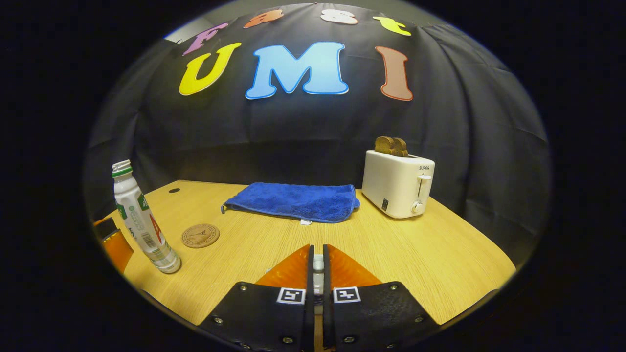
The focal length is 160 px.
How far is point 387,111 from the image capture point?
510mm

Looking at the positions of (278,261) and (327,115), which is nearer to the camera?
(278,261)

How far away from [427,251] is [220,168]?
0.739 m

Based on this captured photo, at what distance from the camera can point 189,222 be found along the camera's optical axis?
289 millimetres

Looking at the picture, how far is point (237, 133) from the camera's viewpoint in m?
0.525

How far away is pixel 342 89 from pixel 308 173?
0.378 meters

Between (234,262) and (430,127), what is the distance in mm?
830

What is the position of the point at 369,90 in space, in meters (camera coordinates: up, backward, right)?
(0.390, -0.477, 0.214)

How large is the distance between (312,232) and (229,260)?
177mm

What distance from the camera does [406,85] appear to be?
470 mm

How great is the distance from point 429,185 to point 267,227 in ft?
1.327

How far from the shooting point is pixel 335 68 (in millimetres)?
442

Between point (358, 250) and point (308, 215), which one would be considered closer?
point (358, 250)

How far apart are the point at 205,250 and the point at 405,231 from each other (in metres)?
0.410

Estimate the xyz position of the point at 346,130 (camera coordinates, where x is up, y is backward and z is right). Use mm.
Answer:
(205, -528, 116)

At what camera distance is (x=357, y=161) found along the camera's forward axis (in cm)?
56.8

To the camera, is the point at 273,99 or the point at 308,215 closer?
the point at 308,215

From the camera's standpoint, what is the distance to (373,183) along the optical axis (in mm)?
446

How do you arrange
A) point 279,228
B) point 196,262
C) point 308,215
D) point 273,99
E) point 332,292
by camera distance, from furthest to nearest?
1. point 273,99
2. point 308,215
3. point 279,228
4. point 196,262
5. point 332,292

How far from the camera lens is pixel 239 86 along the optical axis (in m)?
0.456

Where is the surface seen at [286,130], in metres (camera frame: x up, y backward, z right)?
(0.201, -0.526, -0.095)

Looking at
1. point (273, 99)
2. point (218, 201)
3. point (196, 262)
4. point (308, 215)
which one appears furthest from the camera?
point (273, 99)

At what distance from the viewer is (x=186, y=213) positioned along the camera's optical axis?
329 mm
